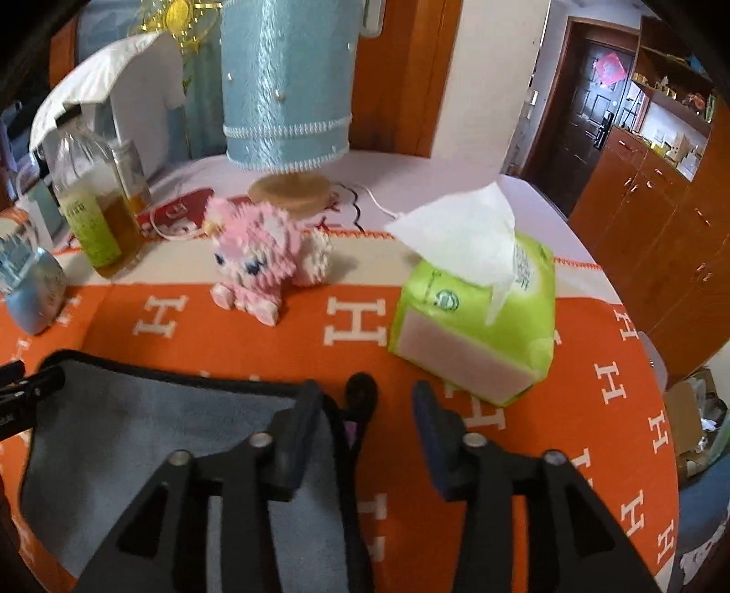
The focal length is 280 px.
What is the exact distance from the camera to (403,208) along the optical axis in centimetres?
32.4

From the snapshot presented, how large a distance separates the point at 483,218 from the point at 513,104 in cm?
40.0

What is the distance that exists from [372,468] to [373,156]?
458 mm

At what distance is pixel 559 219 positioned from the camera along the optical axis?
387 millimetres

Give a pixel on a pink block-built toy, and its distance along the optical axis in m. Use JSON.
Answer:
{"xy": [260, 260], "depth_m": 0.171}

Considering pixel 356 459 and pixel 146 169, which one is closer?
pixel 356 459

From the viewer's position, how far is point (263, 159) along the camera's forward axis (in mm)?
218

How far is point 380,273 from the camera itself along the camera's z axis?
0.249 metres

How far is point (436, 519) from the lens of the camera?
0.133 meters

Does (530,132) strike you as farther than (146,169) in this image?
Yes

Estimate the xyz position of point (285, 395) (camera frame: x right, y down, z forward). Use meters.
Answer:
(-0.046, 0.047, 0.151)

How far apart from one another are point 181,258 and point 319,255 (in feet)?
0.538

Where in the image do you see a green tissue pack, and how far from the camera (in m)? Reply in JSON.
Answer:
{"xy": [479, 319], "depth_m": 0.147}

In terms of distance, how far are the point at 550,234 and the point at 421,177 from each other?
21.9cm

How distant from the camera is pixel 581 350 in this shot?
0.218m

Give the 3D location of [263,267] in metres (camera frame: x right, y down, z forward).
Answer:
(-0.068, -0.031, 0.176)

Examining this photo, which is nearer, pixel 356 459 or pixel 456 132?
pixel 356 459

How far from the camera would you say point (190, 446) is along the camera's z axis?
0.436 feet

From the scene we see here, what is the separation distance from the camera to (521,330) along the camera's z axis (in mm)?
145

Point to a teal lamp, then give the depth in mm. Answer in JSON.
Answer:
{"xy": [285, 91], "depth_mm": 170}
